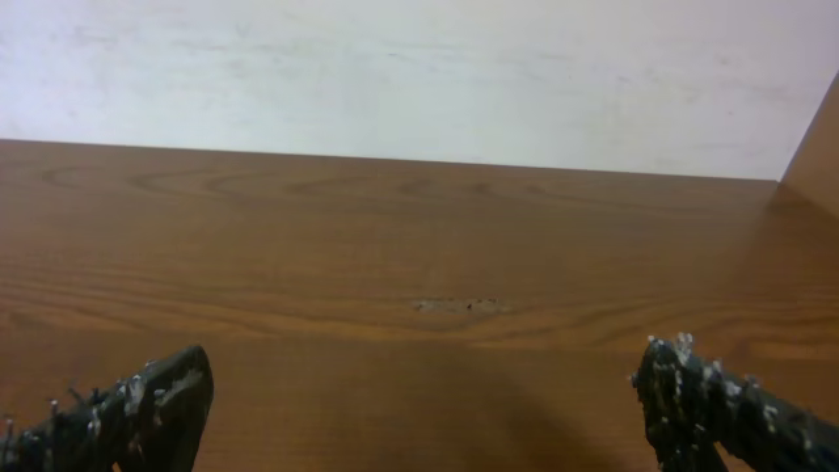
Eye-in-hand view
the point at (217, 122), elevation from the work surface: 0.04 m
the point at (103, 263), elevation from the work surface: 0.00 m
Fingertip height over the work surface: 0.16 m
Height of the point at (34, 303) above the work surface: 0.00 m
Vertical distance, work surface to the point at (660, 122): 0.07 m
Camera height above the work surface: 0.24 m
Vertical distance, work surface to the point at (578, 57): 0.15 m
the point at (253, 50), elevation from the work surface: 0.13 m
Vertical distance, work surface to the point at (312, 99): 0.08 m
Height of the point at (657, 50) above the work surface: 0.16 m
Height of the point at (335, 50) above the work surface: 0.14 m
